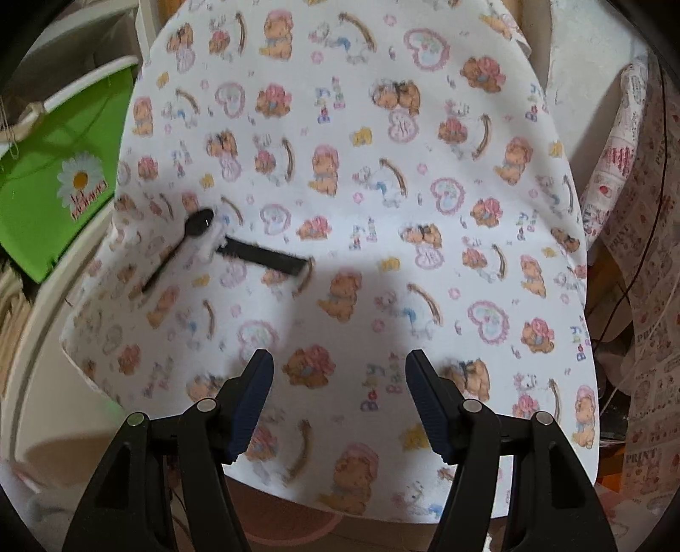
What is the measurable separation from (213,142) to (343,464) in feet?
0.92

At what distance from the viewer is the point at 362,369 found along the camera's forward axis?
0.506ft

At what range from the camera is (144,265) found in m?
0.24

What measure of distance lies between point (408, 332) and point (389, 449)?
0.08 metres

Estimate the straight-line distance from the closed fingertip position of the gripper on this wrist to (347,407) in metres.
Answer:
0.04

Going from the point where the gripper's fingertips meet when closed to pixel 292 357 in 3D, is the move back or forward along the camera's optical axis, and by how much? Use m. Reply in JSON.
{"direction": "forward", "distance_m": 0.034}

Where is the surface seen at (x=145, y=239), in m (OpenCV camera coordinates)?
(-0.259, -0.062, 0.273)

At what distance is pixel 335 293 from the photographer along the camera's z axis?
0.19m

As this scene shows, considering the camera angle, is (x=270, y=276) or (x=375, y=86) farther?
(x=270, y=276)

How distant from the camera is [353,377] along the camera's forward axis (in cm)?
15.2

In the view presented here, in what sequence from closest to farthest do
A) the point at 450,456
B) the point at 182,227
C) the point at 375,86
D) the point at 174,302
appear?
1. the point at 450,456
2. the point at 375,86
3. the point at 174,302
4. the point at 182,227

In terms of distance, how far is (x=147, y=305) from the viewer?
0.20 meters

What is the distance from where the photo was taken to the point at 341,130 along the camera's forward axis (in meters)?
0.18

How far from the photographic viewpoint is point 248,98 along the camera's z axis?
168mm

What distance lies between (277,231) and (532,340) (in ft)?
0.78

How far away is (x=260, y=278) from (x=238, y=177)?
0.11 metres

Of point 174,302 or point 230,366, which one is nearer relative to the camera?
point 230,366

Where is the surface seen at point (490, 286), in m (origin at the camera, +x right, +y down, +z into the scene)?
(0.118, 0.001, 0.181)

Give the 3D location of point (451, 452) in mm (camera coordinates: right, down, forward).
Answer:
(33, 49, 61)

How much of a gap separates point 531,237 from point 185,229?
355 millimetres

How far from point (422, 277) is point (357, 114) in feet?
0.45

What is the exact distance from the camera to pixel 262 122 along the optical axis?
18.4 cm

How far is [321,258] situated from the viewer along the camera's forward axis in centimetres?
21.4

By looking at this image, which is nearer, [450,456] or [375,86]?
[450,456]

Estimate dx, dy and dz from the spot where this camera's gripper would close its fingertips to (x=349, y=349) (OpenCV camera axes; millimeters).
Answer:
(5, 4, 35)

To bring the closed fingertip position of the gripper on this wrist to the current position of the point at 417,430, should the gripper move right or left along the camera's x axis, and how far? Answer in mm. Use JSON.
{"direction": "right", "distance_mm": 43}

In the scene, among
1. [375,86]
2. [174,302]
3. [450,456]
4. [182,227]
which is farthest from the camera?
[182,227]
